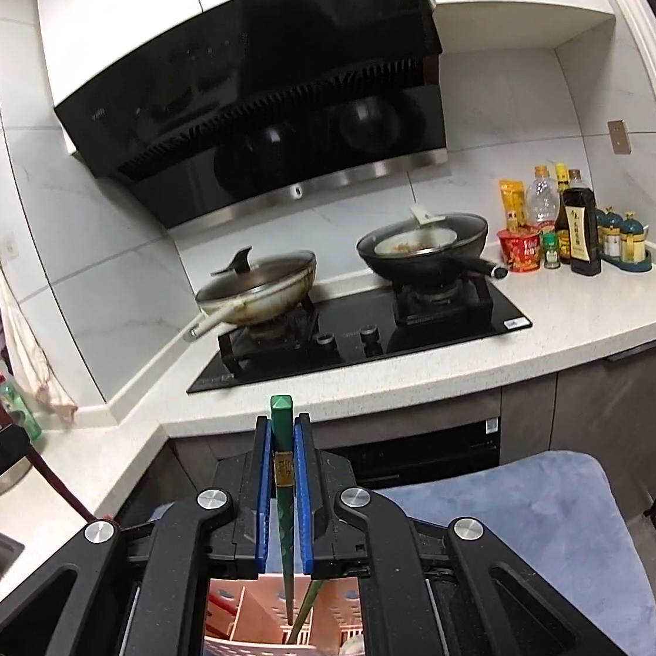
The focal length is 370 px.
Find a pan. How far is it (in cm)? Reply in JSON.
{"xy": [247, 291], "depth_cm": 81.1}
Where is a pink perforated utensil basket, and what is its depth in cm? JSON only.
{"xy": [253, 647], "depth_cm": 19.1}
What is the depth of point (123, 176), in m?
0.880
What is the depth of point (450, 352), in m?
0.619
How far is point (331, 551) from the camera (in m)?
0.065
